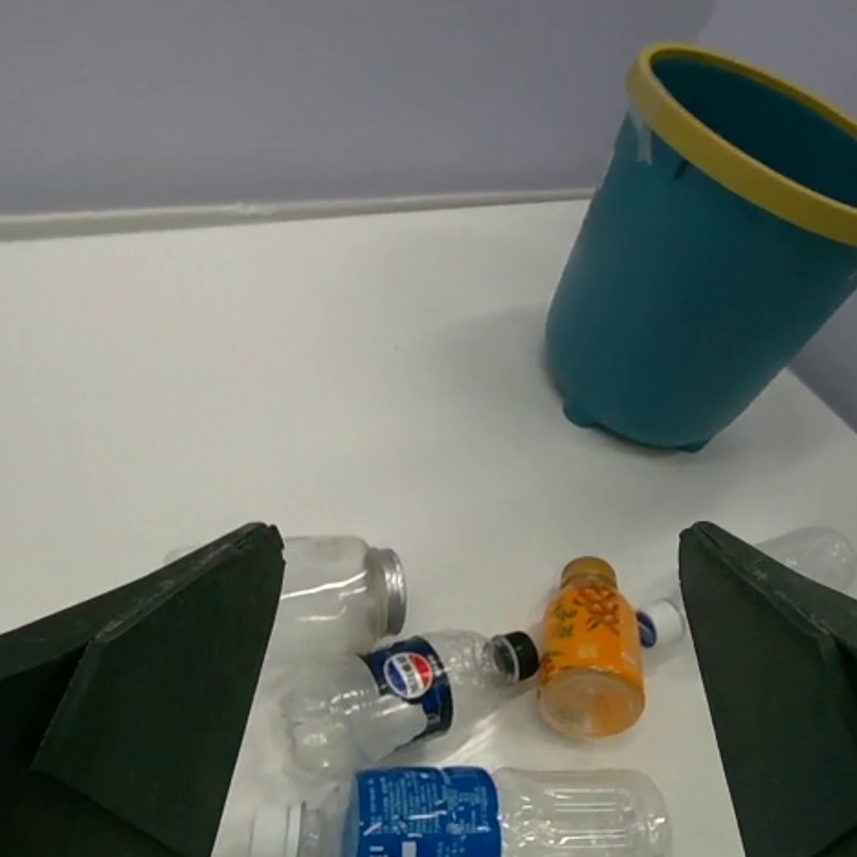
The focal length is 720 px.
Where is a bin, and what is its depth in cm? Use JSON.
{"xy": [705, 294], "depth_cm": 51.3}
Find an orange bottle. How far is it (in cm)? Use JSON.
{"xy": [588, 646], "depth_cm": 41.8}
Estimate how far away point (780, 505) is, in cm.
67.4
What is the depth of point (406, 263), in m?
0.717
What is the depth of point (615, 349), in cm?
58.1
